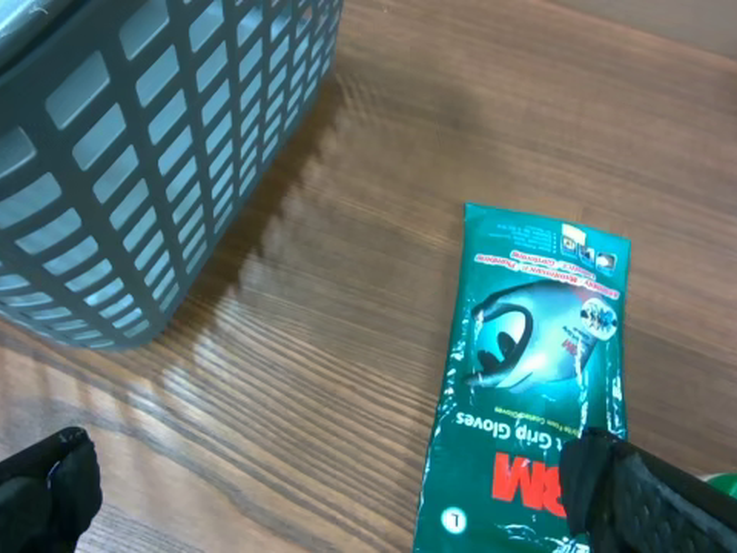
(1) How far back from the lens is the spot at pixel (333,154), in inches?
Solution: 17.9 inches.
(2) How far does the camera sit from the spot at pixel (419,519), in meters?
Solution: 0.315 meters.
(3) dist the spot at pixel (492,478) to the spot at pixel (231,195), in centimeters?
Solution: 25.6 centimeters.
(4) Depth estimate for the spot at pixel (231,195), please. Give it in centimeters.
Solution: 33.8 centimeters.
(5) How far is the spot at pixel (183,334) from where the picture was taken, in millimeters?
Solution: 363 millimeters.
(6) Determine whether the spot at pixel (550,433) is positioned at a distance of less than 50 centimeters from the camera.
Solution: Yep.
